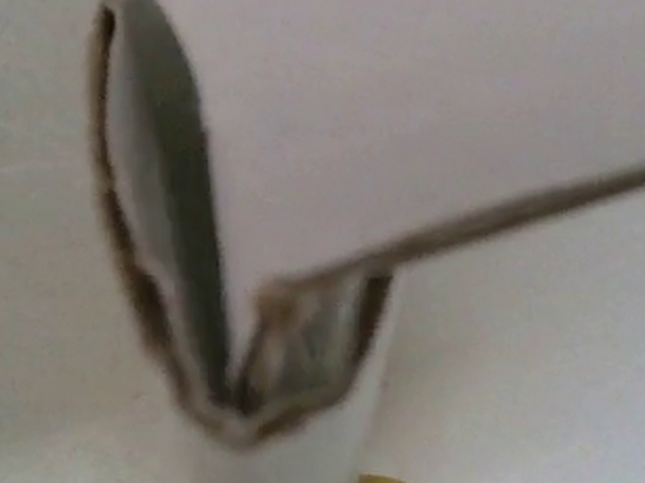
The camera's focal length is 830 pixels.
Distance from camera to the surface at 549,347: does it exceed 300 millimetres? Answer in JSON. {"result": false}
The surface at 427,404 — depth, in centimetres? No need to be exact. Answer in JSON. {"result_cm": 14}
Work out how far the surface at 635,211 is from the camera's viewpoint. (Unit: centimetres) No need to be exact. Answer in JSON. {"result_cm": 15}
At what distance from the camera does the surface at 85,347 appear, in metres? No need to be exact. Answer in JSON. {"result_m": 0.12}
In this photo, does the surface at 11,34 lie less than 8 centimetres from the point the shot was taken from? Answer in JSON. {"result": false}
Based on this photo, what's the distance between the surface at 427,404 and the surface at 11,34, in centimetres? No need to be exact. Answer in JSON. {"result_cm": 9}
